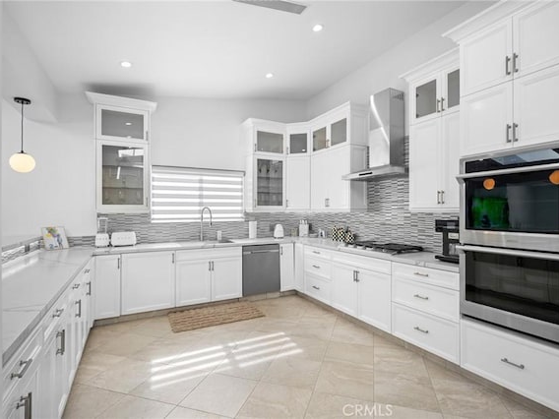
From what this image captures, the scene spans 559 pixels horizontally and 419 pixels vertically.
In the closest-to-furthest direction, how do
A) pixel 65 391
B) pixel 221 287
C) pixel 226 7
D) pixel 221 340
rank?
pixel 65 391, pixel 226 7, pixel 221 340, pixel 221 287

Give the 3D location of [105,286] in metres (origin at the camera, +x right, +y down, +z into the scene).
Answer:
(-2.00, 0.89, 3.68)

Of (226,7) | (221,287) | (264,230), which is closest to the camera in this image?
(226,7)

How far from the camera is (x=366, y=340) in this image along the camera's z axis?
3.20 meters

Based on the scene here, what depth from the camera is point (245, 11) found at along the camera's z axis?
282cm

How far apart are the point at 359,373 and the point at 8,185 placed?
4.33 meters

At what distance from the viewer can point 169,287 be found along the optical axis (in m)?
4.03

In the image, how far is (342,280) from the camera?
12.3 ft

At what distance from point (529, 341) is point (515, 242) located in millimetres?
644

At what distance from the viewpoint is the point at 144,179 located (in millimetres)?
4173

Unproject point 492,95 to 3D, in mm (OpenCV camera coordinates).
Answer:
(1549, -826, 2263)

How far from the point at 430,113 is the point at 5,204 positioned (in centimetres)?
481

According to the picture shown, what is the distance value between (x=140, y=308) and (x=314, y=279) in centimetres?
223

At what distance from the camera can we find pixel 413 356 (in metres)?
2.84

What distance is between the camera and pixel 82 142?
4.13 metres

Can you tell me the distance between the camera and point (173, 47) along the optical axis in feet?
11.0

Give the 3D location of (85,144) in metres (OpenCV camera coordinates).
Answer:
(-2.51, -0.85, 4.14)

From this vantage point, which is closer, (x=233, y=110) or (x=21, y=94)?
(x=21, y=94)

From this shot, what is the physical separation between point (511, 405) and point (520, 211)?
1321mm

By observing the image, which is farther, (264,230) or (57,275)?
(264,230)

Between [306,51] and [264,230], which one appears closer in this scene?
[306,51]

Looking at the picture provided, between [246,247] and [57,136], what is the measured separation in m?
2.76

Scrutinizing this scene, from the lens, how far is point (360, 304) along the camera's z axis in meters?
3.48
